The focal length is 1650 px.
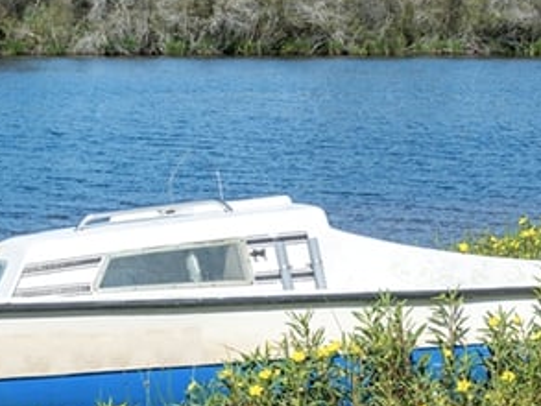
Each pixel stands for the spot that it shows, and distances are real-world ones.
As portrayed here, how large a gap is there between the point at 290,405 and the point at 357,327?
3.39 ft

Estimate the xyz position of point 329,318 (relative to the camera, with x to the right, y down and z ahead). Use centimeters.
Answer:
(40, 79, 1126)

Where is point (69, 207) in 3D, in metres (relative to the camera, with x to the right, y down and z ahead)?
(-3.88, 0.09, 31.94)

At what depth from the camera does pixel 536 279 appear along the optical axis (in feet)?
39.4

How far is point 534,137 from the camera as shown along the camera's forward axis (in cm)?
4787

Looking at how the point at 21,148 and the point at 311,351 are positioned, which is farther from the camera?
the point at 21,148

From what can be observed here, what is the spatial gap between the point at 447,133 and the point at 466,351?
127ft

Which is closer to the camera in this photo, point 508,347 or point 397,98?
point 508,347

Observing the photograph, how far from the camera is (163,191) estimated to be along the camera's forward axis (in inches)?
1370

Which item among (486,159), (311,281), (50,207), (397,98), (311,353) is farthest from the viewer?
(397,98)

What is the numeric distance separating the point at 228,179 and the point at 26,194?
570 centimetres

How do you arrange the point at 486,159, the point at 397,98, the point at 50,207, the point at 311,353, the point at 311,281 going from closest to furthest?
the point at 311,353
the point at 311,281
the point at 50,207
the point at 486,159
the point at 397,98

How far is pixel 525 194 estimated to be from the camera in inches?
1336

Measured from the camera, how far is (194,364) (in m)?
11.2

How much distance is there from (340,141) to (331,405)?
3709cm

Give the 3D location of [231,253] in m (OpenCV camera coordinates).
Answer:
(-0.28, 0.37, 12.12)

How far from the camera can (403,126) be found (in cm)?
5196

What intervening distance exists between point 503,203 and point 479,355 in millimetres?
21842

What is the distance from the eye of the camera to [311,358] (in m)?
9.82

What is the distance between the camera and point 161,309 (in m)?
11.1

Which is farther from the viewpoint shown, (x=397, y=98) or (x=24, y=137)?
(x=397, y=98)

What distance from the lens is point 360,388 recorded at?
9.80m

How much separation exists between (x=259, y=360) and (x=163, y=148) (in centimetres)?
3429
